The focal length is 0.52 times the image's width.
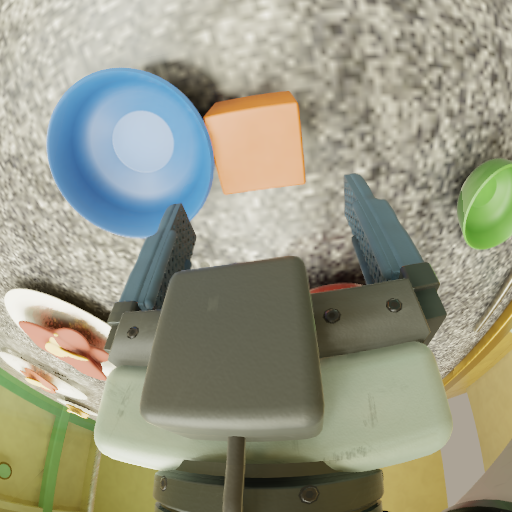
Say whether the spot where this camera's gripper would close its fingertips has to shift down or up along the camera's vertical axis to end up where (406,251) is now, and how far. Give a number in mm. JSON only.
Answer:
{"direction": "down", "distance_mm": 28}

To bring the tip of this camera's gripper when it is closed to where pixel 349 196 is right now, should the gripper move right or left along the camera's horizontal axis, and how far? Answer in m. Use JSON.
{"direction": "right", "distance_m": 0.045}

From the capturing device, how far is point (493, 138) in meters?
0.178

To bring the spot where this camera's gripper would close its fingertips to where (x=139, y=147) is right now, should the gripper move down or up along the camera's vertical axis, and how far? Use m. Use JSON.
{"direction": "up", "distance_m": 0.064}

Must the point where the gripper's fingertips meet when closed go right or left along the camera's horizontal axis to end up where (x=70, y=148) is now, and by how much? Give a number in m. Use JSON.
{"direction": "left", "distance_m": 0.161}

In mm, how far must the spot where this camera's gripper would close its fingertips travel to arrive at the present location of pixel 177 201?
98

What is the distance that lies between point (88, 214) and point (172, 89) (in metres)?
0.133

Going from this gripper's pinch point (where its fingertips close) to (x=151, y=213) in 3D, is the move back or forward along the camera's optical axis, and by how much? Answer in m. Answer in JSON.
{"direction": "forward", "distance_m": 0.068}

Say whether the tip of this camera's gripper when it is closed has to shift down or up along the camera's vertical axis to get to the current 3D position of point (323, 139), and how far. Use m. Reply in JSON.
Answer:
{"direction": "up", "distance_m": 0.069}

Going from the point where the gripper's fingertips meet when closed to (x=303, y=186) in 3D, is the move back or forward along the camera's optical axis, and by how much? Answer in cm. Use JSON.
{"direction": "forward", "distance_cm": 8.1}

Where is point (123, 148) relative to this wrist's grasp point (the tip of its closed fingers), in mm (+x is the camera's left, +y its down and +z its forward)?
(122, -65, 46)

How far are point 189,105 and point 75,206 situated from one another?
0.441 feet

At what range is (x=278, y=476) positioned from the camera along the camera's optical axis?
0.128ft

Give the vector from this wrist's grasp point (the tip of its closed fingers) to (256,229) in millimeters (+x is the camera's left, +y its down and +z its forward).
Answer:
(5, 2, 118)

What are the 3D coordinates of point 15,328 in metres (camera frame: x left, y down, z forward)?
(0.668, 0.201, 0.507)

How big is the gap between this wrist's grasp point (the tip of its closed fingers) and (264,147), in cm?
4.2

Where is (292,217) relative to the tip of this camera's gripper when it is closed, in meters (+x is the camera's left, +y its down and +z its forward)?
(-0.031, -0.009, 0.106)

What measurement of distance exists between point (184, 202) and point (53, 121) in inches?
5.02

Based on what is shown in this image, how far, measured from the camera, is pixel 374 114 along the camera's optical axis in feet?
0.605

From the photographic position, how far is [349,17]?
131 millimetres
